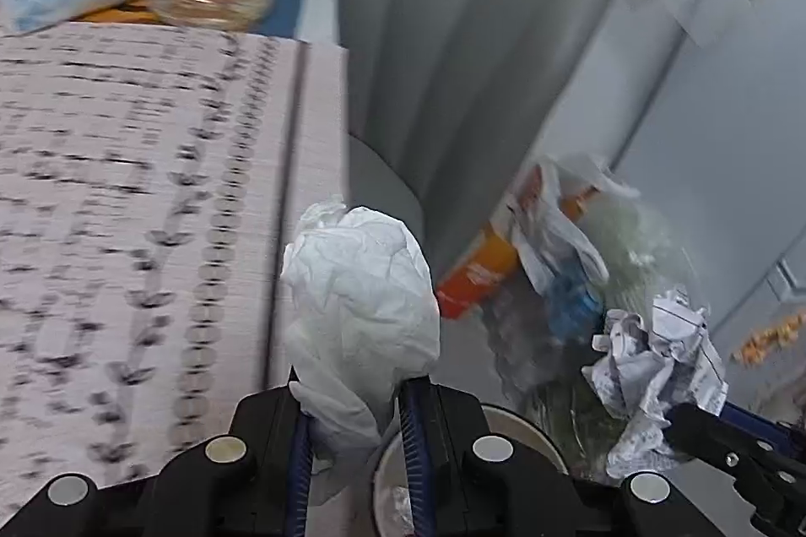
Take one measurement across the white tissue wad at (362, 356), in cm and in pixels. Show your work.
True size ≈ 5.2 cm
Endpoints: (356, 207), (366, 449)
Size in the image = √((366 - 356)² + (449 - 207)²) = 242 px
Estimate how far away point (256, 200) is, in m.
0.283
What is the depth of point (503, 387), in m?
1.080
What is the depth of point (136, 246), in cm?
24.2
